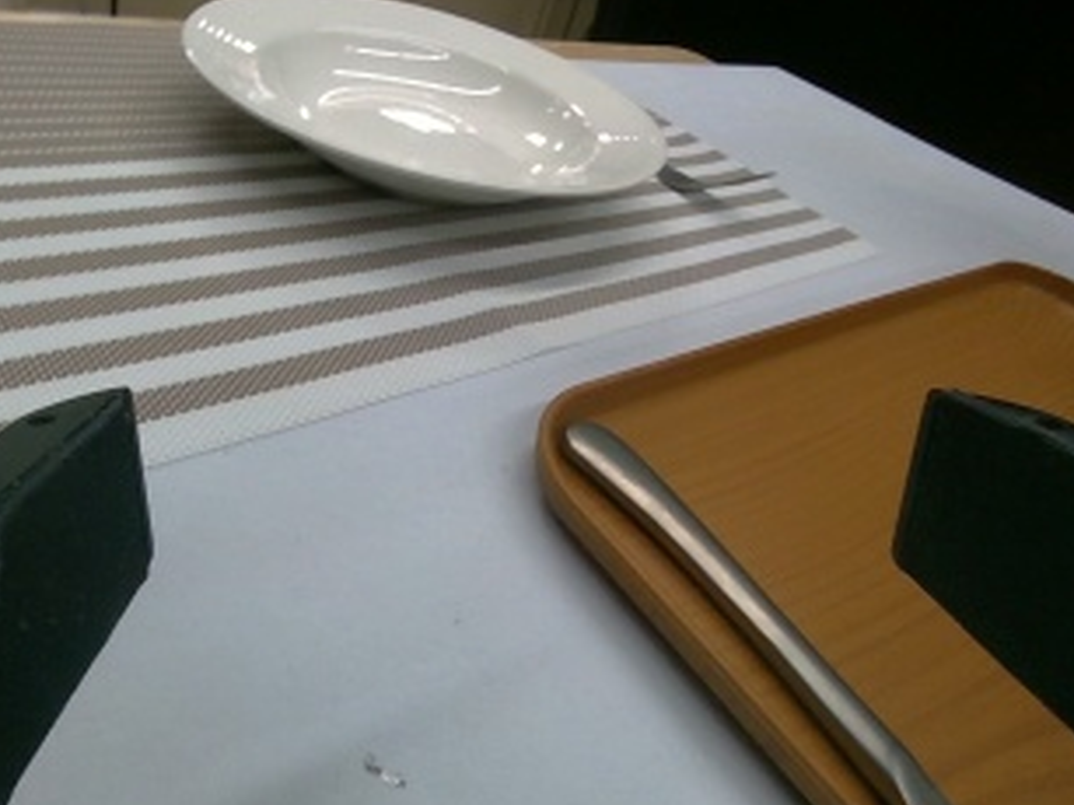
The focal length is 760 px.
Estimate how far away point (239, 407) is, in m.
0.202
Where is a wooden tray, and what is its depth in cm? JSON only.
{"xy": [837, 439], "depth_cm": 25.2}
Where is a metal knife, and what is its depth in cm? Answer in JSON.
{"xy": [750, 614], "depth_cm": 17.8}
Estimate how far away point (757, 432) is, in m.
0.243
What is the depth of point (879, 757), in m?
0.156
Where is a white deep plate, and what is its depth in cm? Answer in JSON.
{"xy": [421, 92], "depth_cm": 39.0}
